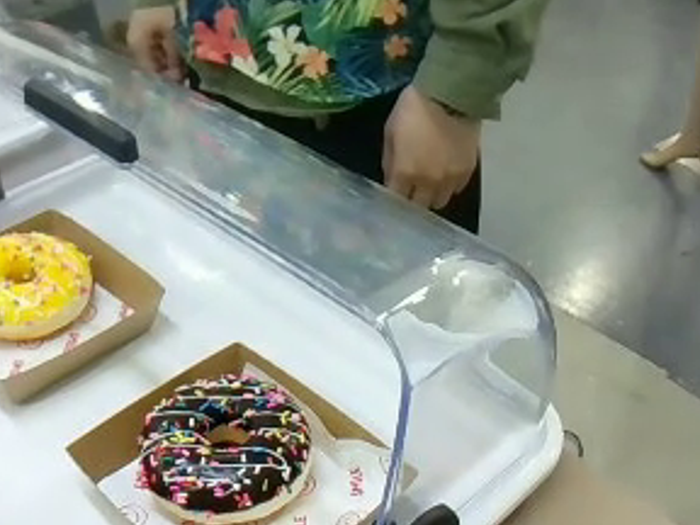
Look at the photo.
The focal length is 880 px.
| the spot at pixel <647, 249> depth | 6.9 feet. |
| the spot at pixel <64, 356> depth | 1.7 feet. |
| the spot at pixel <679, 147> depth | 7.7 feet. |
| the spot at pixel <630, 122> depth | 8.5 feet. |
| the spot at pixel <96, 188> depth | 2.3 feet. |
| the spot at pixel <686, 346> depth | 6.0 feet. |
